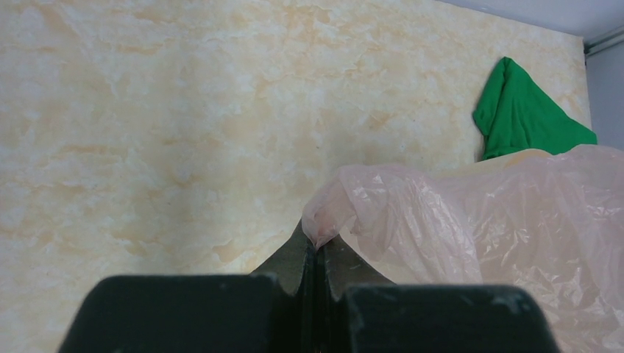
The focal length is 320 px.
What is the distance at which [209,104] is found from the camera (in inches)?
17.74

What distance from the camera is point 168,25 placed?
445 mm

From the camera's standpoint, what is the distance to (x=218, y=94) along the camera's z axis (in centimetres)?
45.6

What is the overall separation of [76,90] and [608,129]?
104.7cm

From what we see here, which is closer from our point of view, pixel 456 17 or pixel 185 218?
pixel 185 218

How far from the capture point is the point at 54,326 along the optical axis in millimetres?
368

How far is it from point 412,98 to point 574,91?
1.416 feet

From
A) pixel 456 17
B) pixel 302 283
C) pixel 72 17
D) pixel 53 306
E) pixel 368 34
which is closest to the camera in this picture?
pixel 302 283

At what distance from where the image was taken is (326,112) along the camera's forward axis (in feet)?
1.659

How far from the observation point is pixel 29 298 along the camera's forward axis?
0.363 metres

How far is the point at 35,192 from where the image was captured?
0.376m

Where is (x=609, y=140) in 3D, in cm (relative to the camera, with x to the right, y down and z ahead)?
(68.6, -8.4, 73.7)

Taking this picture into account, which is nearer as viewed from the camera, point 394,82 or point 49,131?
point 49,131

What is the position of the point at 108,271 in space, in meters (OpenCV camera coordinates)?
(-0.259, 0.117, 0.390)

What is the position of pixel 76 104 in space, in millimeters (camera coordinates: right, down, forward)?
(-306, -91, 399)

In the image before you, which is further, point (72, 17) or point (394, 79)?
point (394, 79)

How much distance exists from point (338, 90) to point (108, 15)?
33.7cm

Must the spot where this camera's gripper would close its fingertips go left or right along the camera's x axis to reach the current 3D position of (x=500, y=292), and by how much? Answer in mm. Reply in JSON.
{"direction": "right", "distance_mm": 20}

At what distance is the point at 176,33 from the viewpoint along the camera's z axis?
17.63 inches

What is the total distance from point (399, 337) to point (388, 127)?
529 mm

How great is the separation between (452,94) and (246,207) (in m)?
0.427

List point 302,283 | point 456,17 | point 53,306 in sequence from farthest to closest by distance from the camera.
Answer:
point 456,17 → point 53,306 → point 302,283

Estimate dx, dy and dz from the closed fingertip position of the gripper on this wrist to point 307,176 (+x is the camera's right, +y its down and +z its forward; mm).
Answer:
(-15, -20, 335)

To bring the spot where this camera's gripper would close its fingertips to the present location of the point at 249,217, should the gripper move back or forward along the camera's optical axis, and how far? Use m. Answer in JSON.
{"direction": "forward", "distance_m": 0.302}

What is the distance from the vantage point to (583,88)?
2.333 ft

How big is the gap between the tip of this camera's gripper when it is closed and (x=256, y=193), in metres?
0.320

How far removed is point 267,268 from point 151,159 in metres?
0.395
